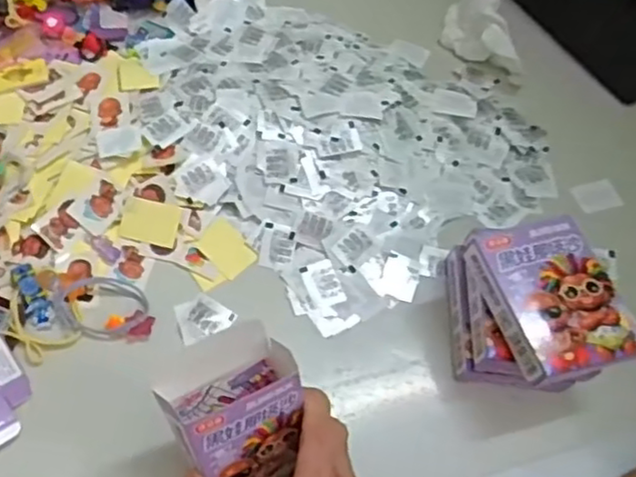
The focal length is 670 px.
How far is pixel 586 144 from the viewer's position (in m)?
0.564

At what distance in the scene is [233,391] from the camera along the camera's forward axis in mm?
352

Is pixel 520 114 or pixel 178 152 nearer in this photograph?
pixel 178 152

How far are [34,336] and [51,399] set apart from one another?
0.046 meters

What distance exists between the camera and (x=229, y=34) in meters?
0.543

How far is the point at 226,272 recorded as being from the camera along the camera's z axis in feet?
1.521

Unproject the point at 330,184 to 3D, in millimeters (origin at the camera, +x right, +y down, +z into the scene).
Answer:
(5, -37, 487)

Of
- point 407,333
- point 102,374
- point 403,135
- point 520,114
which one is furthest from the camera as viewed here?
point 520,114

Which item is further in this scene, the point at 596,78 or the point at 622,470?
the point at 596,78

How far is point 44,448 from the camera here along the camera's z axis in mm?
381

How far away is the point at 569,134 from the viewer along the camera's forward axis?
566mm

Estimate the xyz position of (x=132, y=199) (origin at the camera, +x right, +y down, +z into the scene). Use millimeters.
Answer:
(-135, -28, 465)

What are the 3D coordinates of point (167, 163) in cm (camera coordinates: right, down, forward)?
(-11.2, -5.5, 47.8)

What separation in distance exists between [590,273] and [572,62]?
0.242 m

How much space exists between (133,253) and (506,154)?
11.51 inches

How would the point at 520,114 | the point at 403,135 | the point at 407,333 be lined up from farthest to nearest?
the point at 520,114 → the point at 403,135 → the point at 407,333

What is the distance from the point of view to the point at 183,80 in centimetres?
51.1

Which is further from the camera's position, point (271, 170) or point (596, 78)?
point (596, 78)

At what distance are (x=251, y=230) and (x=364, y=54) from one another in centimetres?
17.1

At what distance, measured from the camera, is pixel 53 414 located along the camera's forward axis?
0.391 m

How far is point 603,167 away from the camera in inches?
22.05

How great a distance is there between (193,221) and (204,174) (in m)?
0.035

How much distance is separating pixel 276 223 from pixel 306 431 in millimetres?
171
